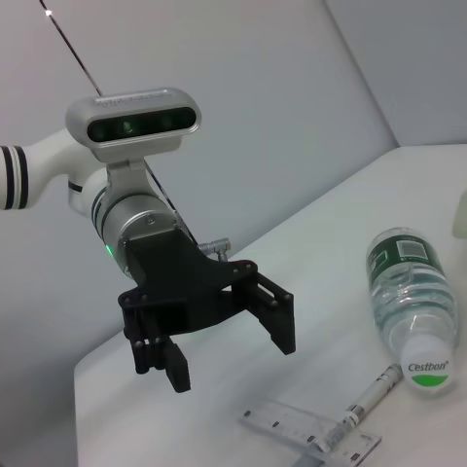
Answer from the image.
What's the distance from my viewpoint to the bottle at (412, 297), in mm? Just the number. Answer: 411
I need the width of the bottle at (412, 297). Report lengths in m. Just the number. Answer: 0.058
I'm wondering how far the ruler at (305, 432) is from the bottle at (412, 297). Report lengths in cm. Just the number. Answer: 11.9
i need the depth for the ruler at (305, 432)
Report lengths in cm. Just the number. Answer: 40.7
